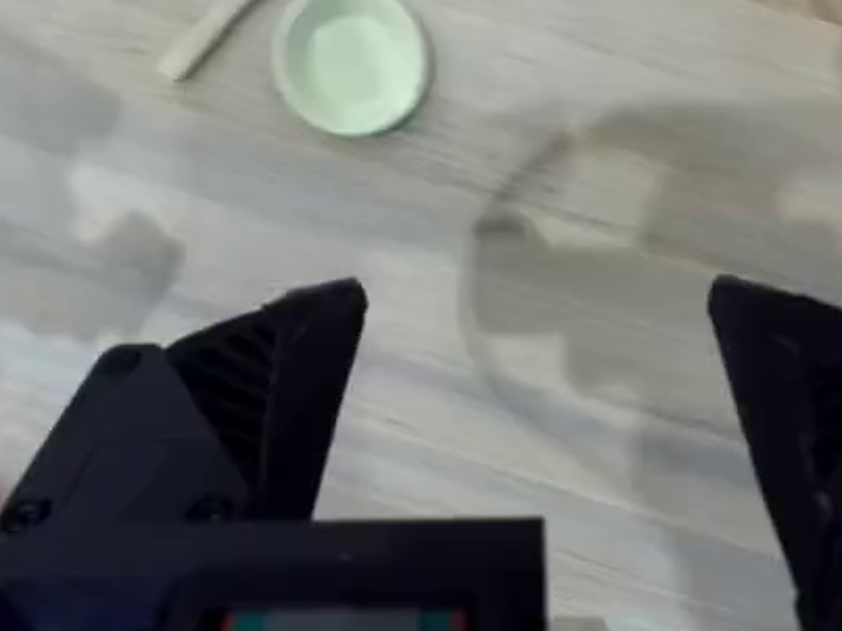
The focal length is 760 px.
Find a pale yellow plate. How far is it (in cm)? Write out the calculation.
Pixel: (349, 59)
Endpoints: (272, 58), (429, 58)
Size in pixels = 429 − 272 = 157 px
Physical size ≈ 8.3 cm
Distance = focal length × physical size ÷ size in pixels = 760 × 8.3 ÷ 157 = 40.2 cm
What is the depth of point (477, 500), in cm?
43.4
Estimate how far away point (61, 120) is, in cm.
42.1
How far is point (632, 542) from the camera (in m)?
0.432
